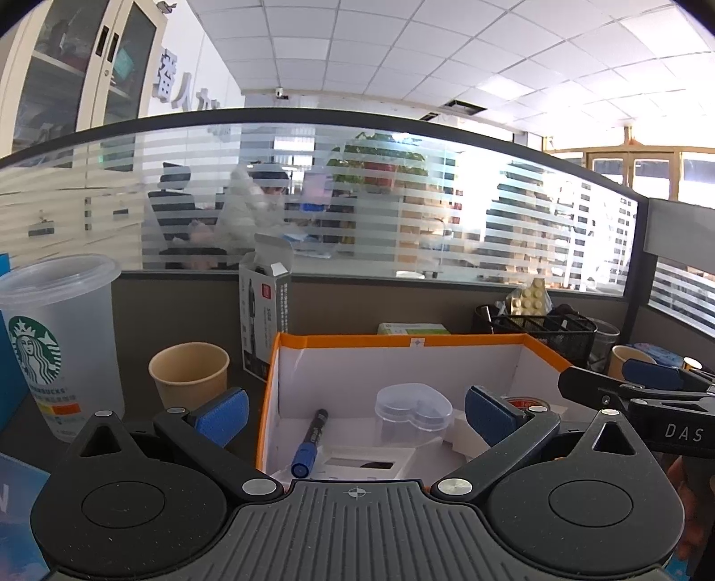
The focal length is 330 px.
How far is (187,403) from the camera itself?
0.802 feet

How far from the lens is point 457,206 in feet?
1.412

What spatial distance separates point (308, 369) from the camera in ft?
1.072

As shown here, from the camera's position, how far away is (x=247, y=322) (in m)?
0.403

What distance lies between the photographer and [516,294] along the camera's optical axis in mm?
471

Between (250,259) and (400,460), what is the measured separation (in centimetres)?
29.3

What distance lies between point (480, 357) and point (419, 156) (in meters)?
0.265

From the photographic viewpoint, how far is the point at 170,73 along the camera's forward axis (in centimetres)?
162.7

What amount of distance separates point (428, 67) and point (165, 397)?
3.984m

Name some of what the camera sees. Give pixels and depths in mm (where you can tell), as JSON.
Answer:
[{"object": "opened pen carton", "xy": [264, 313], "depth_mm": 375}, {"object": "white insert", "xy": [362, 463], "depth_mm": 241}, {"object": "small paper cup", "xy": [190, 373]}, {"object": "clear heart-shaped container", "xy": [414, 409]}, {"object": "orange-rimmed box", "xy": [405, 342], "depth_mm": 336}, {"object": "blue-capped marker", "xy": [311, 443]}]

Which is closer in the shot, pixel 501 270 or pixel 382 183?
pixel 382 183

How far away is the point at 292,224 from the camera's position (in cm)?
41.2

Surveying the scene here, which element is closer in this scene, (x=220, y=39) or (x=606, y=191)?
(x=606, y=191)

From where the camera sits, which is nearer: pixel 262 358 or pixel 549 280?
pixel 262 358

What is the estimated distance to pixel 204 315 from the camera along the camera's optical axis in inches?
16.54

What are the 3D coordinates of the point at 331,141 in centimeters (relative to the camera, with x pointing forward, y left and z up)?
(38.3, 3.5, 21.0)

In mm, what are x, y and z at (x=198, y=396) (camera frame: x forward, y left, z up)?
(246, 132, -72)

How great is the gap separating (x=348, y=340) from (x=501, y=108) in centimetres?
494.8
